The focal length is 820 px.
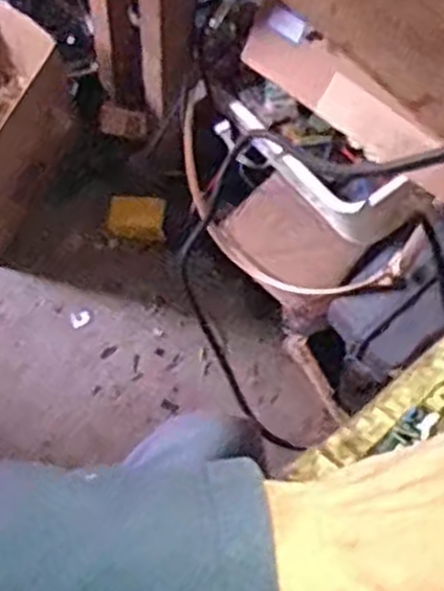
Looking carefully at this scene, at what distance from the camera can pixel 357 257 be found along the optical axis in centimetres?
98.3

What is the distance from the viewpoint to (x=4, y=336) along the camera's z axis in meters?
1.118

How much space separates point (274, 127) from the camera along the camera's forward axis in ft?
3.065

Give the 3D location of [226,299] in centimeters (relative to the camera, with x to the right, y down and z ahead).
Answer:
(0.5, 0.2, 114.1)

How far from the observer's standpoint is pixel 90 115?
117.4 centimetres

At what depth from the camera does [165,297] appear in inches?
45.08

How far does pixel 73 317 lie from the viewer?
3.721 ft

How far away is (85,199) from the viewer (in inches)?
45.81

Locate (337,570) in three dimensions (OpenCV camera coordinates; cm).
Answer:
(4.0, 9.5, 31.0)

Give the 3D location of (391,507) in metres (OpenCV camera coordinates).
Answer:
(0.062, 0.077, 0.326)

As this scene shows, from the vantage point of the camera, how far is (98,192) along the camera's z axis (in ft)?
3.844

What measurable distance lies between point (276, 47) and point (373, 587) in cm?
64.5

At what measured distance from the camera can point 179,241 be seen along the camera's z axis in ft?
3.755
